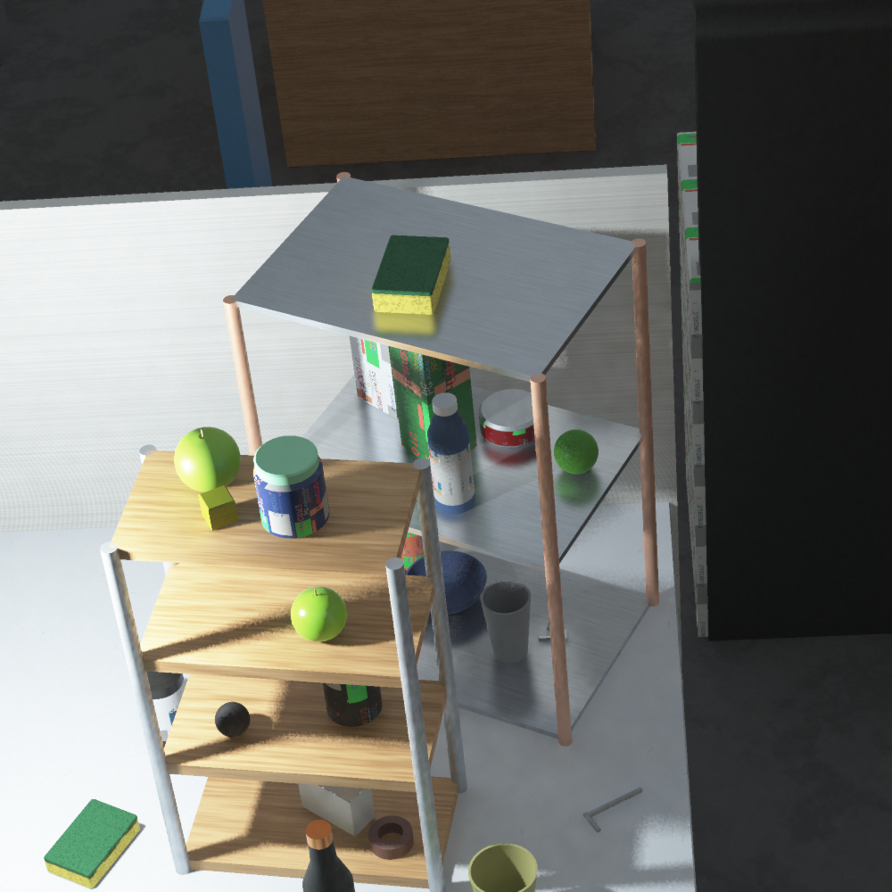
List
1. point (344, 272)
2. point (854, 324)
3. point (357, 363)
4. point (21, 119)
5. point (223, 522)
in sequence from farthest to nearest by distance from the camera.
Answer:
point (21, 119)
point (854, 324)
point (357, 363)
point (344, 272)
point (223, 522)

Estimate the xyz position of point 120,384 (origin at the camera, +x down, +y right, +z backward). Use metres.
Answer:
(-0.086, -0.452, -3.434)

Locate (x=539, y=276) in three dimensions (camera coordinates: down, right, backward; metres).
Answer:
(-0.204, 0.112, -2.972)

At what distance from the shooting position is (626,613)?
337.1 centimetres

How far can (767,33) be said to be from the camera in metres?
3.476

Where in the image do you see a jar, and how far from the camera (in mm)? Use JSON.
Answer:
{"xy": [291, 487], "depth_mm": 2682}

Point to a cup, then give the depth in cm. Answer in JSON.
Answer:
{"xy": [507, 619], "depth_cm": 325.1}

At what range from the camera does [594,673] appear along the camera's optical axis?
10.787ft

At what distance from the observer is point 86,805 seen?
124.38 inches

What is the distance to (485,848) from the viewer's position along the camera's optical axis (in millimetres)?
2969

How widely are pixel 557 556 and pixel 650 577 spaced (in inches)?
15.30

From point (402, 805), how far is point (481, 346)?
2.067 ft

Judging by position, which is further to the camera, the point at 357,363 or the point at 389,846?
the point at 357,363

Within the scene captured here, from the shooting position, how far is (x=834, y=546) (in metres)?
4.101

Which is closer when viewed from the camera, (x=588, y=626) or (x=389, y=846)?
(x=389, y=846)

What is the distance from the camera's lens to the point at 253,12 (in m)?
6.028

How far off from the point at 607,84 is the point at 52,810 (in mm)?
2907

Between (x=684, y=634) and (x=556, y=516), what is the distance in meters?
1.241

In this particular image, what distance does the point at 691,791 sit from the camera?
399.8 cm
